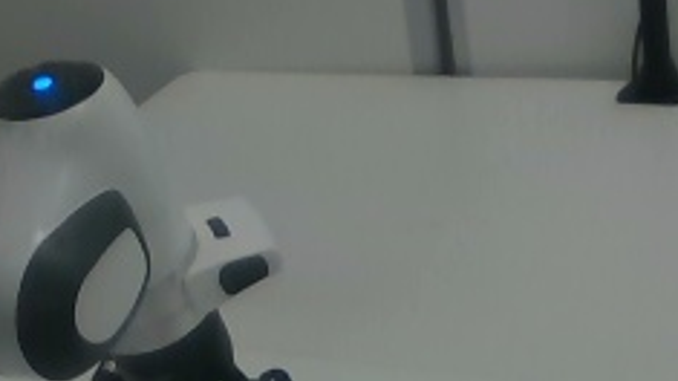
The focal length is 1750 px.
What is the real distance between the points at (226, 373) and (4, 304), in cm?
22.3
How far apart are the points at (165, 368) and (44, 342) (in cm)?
16.0
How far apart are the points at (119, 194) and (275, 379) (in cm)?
19.1
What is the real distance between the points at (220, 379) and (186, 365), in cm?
3.2
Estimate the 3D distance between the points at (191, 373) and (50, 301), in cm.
18.3
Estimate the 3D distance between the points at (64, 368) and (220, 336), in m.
0.172
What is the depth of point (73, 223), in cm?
95.3
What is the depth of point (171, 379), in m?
1.103
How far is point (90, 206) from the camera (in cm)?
96.4
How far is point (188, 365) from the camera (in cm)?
109.9
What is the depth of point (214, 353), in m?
1.111
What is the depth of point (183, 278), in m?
1.052
